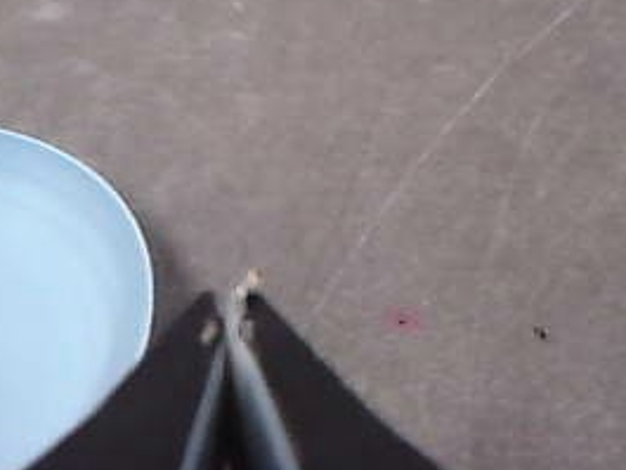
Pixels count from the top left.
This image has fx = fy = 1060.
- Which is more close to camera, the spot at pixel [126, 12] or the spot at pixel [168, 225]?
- the spot at pixel [168, 225]
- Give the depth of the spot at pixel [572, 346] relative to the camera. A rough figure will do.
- 12 inches
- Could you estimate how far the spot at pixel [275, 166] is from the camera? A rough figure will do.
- 14 inches
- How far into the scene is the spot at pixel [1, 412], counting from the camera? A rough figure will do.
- 11 inches
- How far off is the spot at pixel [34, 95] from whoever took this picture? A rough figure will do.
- 16 inches
